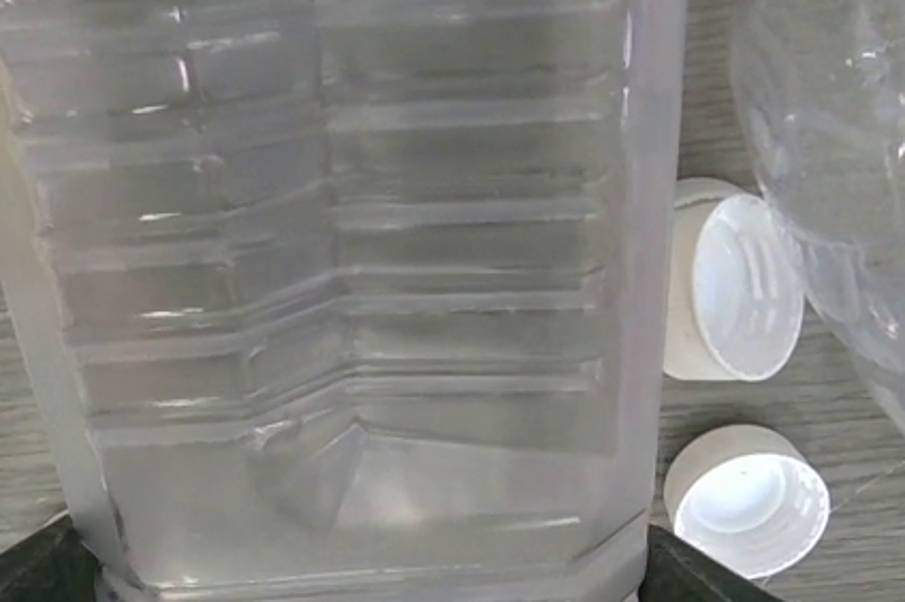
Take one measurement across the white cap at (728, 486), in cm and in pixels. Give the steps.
Actual span ~ 3.3 cm
Edge pixels: (680, 455), (817, 542)
Span in the image = sqrt((817 - 680)**2 + (542 - 455)**2) = 162 px
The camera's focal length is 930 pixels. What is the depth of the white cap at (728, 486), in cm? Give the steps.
Depth = focal length * actual span / span in the image = 930 * 3.3 / 162 = 18.9 cm
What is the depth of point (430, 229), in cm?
10.5
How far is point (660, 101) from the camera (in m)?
0.100
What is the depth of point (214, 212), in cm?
10.3
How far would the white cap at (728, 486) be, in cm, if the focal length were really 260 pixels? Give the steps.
Depth = focal length * actual span / span in the image = 260 * 3.3 / 162 = 5.3 cm
